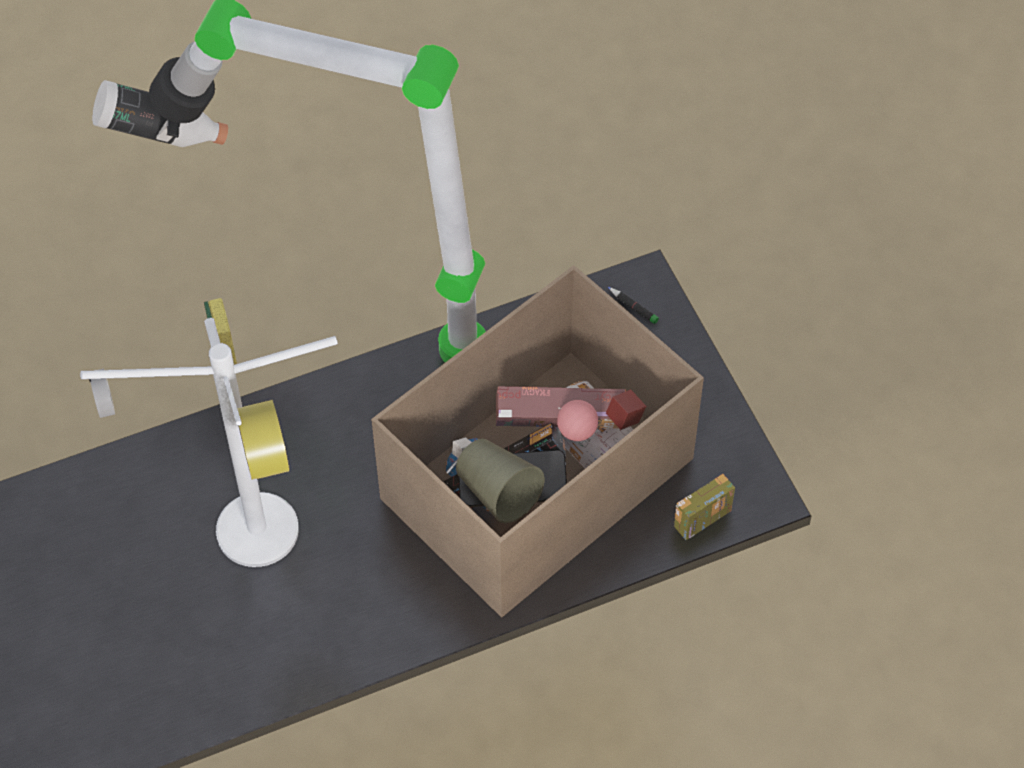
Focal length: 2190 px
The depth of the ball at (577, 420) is 3.00 m.
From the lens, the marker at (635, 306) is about 3.33 m away.
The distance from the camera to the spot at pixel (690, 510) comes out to 3.07 m.
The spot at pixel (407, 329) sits 4.21 m from the camera.
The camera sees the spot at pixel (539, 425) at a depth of 3.09 m.
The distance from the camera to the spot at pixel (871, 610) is 3.88 m.
